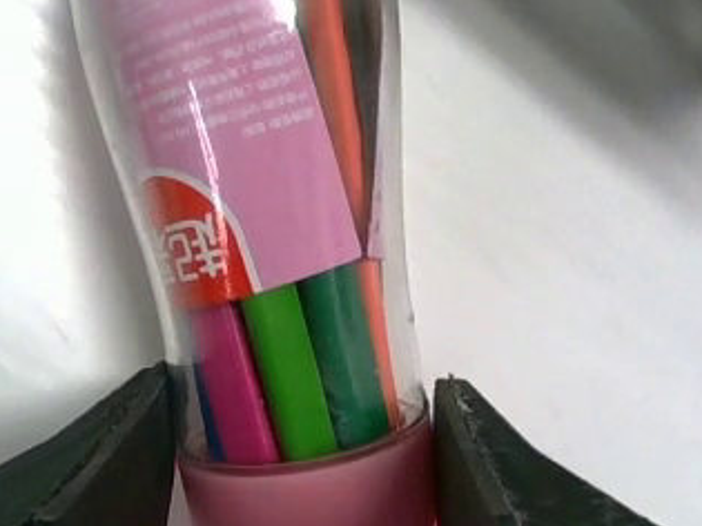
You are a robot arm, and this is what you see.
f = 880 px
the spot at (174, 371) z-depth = 137 mm
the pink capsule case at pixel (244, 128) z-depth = 120 mm
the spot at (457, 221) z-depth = 182 mm
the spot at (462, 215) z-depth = 183 mm
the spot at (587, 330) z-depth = 195 mm
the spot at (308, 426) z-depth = 126 mm
